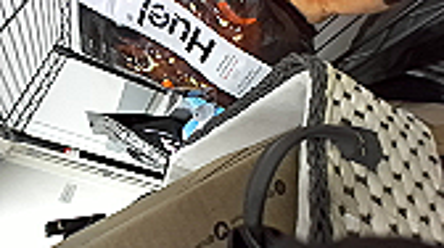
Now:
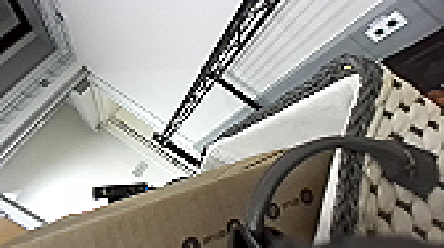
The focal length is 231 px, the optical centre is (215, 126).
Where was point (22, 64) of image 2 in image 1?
out of view
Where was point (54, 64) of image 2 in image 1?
out of view
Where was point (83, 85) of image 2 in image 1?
out of view
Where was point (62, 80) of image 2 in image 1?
out of view
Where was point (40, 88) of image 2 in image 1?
out of view
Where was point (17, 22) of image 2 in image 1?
out of view
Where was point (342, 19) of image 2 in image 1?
out of view
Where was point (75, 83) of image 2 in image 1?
out of view
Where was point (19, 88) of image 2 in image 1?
out of view
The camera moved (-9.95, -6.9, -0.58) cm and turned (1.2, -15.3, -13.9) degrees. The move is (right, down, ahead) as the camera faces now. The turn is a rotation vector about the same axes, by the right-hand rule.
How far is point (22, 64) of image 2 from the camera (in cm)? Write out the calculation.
Same point in image 1: out of view, so can't triangulate
Estimated depth ≈ 129.4 cm
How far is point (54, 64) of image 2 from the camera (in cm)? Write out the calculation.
Same point in image 1: out of view, so can't triangulate
Estimated depth ≈ 135.9 cm
